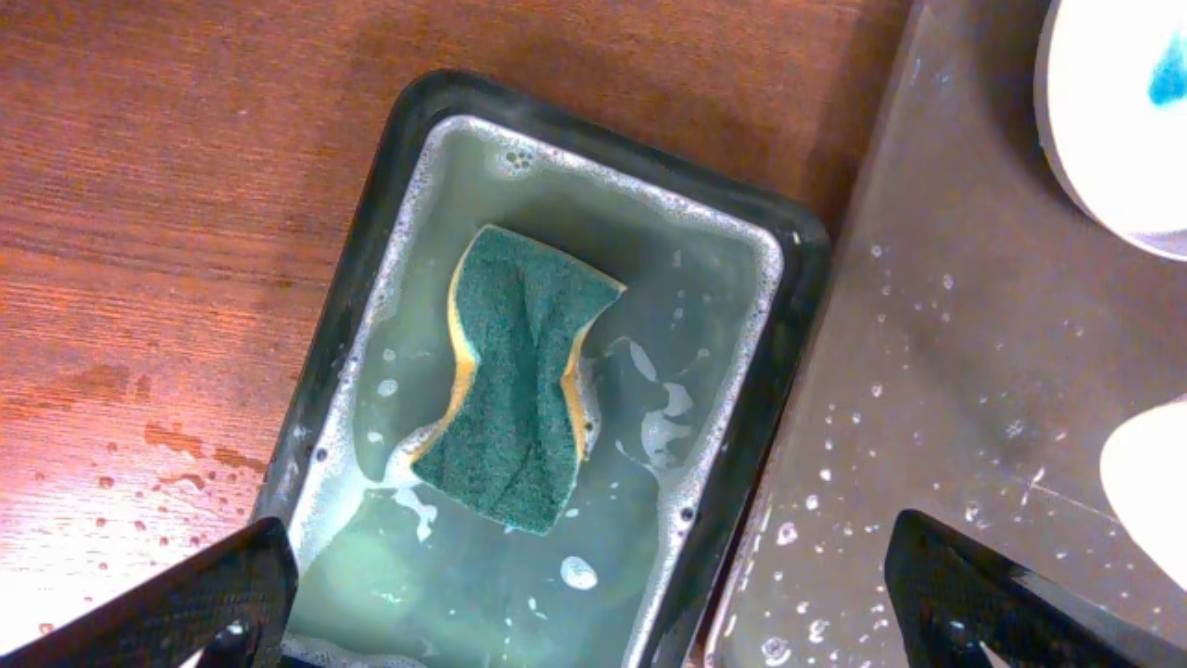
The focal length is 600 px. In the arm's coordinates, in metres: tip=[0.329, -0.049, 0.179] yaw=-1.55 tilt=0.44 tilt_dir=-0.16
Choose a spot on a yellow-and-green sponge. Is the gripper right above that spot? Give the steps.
Yellow-and-green sponge: pixel (522, 373)
Going straight down, the gripper lands at: (566, 407)
Error right in the picture ≈ -0.019 m
Error up in the picture ≈ 0.014 m
Picture right, in the arm's axes = (cos(yaw), sin(yaw)) = (cos(-1.55), sin(-1.55)) = (0.021, -1.000)
Picture up, in the arm's axes = (-sin(yaw), cos(yaw)) = (1.000, 0.021)
Move = error right * picture right + error up * picture up = -0.019 * (0.021, -1.000) + 0.014 * (1.000, 0.021) = (0.014, 0.019) m
Goal = tip + move = (0.329, -0.049) + (0.014, 0.019) = (0.343, -0.030) m
Length of the move = sqrt(0.014^2 + 0.019^2) = 0.024 m
Lined up (within 0.02 m)? 0.024 >= 0.02, so no
